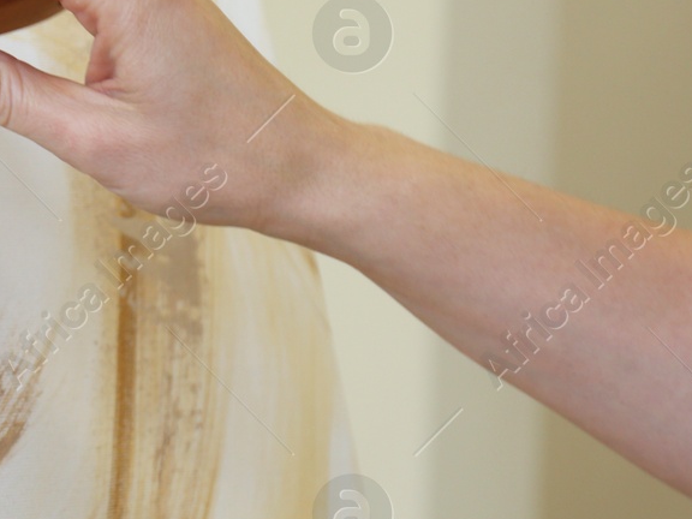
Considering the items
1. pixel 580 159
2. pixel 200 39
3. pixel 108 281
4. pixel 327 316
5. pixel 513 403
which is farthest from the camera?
pixel 580 159

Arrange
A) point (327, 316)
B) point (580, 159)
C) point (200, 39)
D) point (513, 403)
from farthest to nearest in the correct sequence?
point (580, 159) > point (513, 403) > point (327, 316) > point (200, 39)

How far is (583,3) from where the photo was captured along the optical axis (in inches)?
69.0

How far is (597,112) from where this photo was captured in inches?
70.1

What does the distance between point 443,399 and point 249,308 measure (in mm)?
326

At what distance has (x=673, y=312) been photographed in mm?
770

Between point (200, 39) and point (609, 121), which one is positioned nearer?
point (200, 39)

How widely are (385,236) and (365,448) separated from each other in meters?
0.41

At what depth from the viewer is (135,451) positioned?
76 cm

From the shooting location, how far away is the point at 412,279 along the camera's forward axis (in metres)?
0.75

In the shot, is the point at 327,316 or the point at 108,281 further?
the point at 327,316

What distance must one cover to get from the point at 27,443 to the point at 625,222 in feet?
1.09

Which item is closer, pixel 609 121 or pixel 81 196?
pixel 81 196

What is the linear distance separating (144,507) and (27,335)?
117mm

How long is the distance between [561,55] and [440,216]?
1.03 m

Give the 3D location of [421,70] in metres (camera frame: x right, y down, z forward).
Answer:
(0.06, -0.15, 1.15)

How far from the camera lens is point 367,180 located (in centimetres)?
72

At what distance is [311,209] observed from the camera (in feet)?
2.33

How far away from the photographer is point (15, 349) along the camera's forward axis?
710mm

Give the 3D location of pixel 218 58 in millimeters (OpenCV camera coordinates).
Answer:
(-58, -92, 656)

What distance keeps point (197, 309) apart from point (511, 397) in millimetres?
374

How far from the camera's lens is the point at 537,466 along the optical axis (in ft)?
4.09

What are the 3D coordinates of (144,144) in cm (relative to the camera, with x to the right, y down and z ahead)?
(-9, -5, 65)
